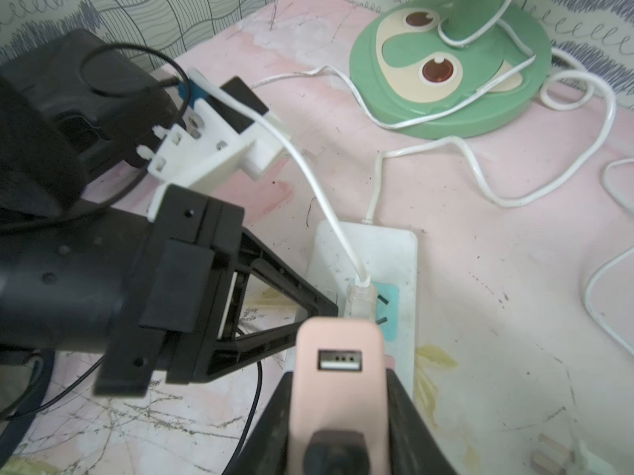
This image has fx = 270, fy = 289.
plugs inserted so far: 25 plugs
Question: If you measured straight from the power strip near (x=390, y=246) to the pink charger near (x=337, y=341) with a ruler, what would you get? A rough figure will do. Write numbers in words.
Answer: Sixteen centimetres.

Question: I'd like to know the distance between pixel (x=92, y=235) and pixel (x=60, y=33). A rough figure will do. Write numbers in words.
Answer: Forty-one centimetres.

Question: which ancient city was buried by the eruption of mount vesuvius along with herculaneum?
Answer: pompeii

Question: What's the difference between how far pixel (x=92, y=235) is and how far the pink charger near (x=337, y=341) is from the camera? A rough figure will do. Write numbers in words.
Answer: Three centimetres.

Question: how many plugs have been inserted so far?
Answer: 25 plugs

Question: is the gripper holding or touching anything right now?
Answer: it looks like the gripper's dark fingers have hold of the pale pink charger at the bottom of the view.

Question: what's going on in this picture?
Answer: a black robot gripper is reaching over a white power strip on a pinkish, marbled surface, with a pale pink charger up close, white cables around and a green base with a cartoon face behind.

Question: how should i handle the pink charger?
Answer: grip it gently by the sides of its body and keep the usb port clear.

